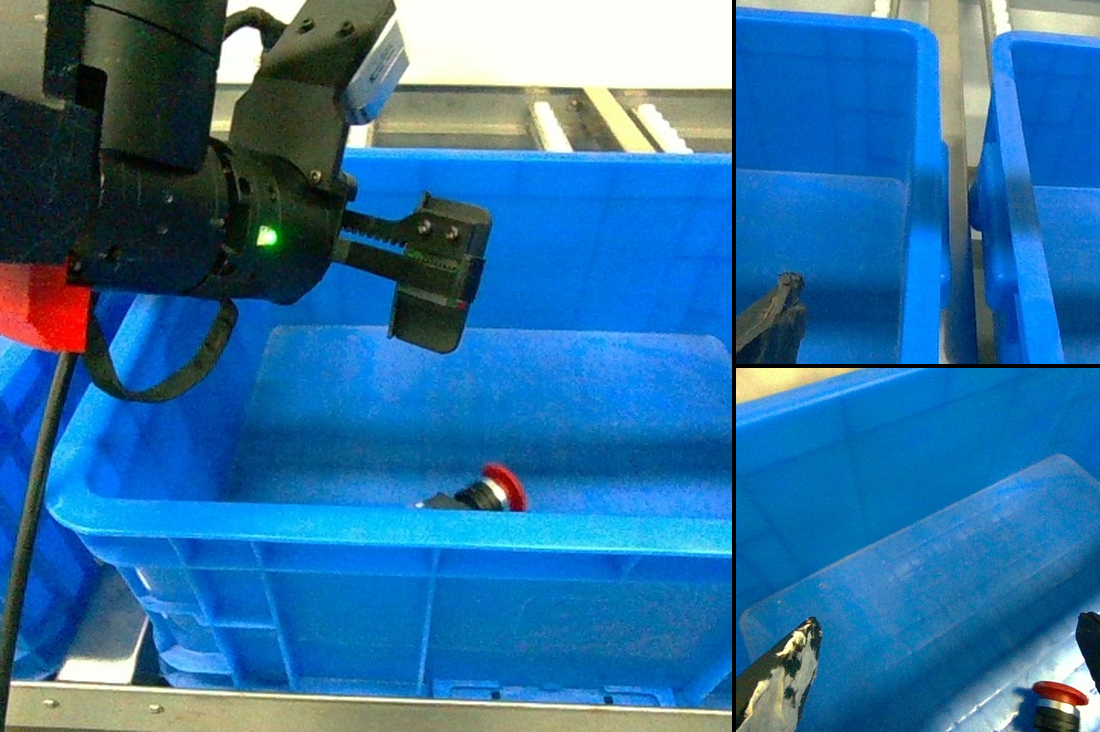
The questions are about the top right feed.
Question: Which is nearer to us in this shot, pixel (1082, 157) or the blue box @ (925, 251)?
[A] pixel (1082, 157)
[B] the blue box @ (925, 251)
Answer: B

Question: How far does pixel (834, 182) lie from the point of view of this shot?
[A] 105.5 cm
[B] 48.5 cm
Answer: B

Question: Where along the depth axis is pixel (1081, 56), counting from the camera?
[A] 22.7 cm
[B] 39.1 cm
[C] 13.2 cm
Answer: B

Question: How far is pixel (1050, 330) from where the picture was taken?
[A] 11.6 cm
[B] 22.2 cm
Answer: B

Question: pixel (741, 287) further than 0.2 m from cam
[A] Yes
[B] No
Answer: A

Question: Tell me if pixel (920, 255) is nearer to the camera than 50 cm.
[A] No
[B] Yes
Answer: B

